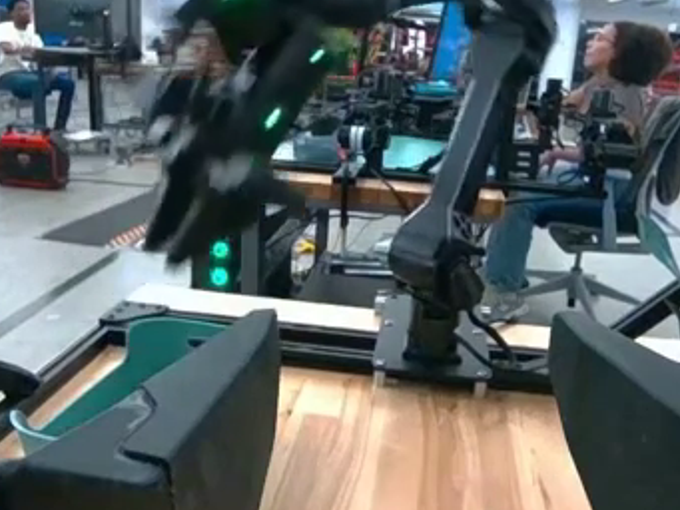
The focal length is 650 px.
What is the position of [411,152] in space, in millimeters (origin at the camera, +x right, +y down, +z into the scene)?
(194, -276, 1720)

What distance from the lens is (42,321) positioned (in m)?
2.673

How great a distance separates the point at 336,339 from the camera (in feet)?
2.450

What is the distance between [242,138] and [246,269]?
1565mm

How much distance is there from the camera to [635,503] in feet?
0.260

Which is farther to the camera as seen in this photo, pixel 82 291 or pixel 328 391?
pixel 82 291

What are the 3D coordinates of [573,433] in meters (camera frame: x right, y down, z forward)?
(0.035, 0.027, 0.096)

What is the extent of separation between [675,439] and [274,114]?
424 millimetres

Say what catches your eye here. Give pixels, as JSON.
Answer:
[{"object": "teal bin", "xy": [138, 377]}]

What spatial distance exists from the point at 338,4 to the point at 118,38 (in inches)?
210.97

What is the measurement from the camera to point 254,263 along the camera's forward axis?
1.989m

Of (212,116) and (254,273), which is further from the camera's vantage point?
(254,273)

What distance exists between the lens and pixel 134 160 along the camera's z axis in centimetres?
556.1

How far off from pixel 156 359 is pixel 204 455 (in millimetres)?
580

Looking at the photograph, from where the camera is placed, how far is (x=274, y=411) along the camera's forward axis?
10.1 centimetres

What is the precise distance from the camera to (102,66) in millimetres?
5268

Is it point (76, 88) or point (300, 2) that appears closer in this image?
point (300, 2)

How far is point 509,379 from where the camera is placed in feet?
2.225
